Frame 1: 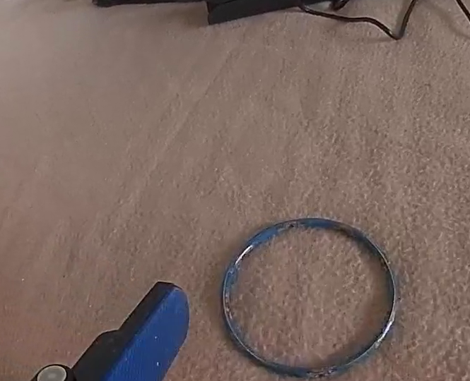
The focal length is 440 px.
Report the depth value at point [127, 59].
32.9 cm.
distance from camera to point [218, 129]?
24.6 cm.
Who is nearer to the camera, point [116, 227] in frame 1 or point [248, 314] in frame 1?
Point [248, 314] in frame 1.
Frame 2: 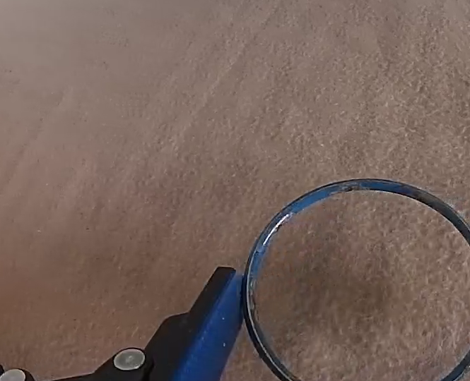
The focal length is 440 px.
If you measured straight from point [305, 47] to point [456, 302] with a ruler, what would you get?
14.2 cm.
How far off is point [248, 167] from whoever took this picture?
17.4 cm.
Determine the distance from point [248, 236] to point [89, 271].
6.8 cm.
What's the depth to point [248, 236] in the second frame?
15.8 cm.
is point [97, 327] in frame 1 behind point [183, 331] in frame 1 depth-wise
Yes.
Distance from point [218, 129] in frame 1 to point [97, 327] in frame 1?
12.6 cm.
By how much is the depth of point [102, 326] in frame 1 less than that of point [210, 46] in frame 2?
4.0 cm.
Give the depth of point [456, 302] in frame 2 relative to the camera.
12.3 cm.
